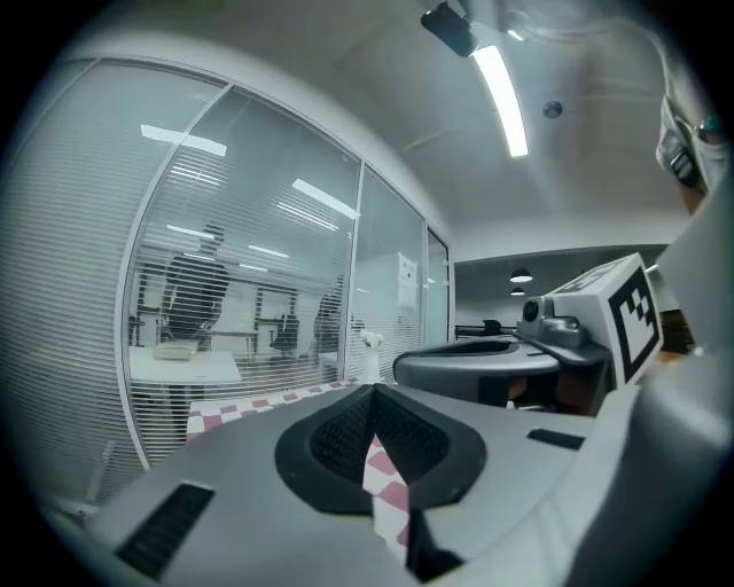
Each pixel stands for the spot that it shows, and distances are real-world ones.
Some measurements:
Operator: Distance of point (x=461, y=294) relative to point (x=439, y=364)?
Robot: about 196.8 inches
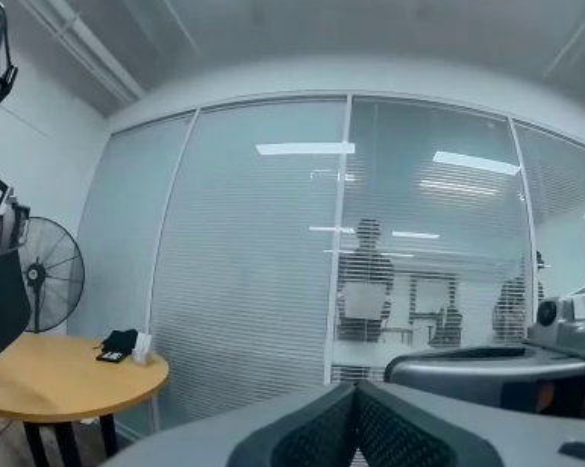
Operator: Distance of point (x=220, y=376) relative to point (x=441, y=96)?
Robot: about 84.0 inches
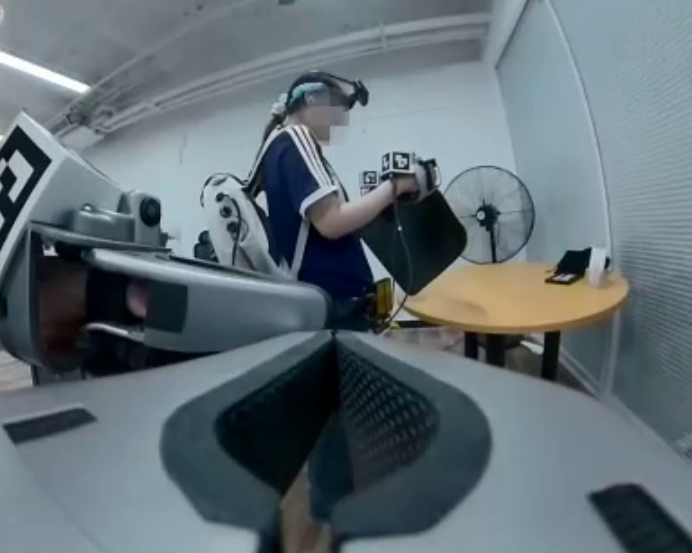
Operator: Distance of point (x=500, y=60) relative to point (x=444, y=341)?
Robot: about 97.8 inches
